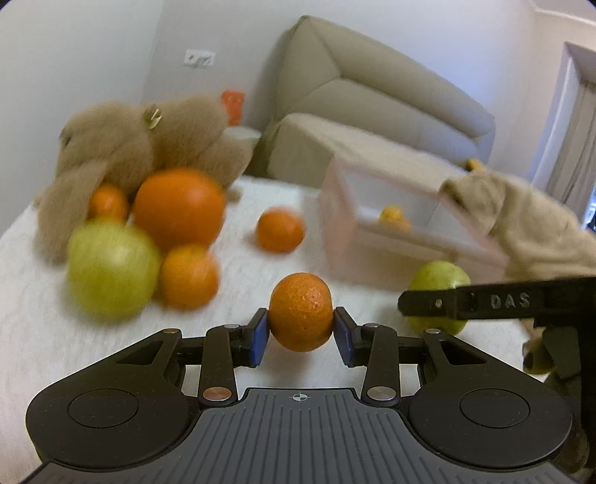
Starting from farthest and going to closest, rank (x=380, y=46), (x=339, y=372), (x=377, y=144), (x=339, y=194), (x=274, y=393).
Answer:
(x=380, y=46), (x=377, y=144), (x=339, y=194), (x=339, y=372), (x=274, y=393)

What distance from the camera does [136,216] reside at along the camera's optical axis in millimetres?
191

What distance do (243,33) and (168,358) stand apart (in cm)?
163.4

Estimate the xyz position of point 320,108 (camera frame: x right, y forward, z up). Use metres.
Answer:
(0.109, 1.324, 0.716)

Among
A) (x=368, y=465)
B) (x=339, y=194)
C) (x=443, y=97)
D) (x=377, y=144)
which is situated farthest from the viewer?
(x=443, y=97)

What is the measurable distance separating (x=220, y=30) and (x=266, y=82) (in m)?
0.42

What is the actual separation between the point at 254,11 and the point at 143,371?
1673 millimetres

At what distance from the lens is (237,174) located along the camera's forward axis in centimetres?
30.7

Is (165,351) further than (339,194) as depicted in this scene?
No

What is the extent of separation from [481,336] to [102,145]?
407 millimetres

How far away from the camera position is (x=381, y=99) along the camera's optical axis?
140.9 centimetres

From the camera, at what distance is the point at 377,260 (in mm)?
238

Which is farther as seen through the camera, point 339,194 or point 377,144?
point 377,144

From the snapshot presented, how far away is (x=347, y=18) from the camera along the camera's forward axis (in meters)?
1.20

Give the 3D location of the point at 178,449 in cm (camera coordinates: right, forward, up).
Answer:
(-2.4, 4.1, -4.1)

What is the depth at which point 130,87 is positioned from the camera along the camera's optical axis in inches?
38.36

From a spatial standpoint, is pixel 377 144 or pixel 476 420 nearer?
pixel 476 420

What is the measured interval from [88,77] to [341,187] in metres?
0.87

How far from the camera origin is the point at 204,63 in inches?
47.68

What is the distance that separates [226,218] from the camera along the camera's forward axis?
0.942 ft

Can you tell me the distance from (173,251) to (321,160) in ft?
2.62

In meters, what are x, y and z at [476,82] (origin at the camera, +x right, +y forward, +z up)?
(1.372, 1.547, 1.272)

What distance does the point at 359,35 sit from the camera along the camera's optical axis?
1200 mm
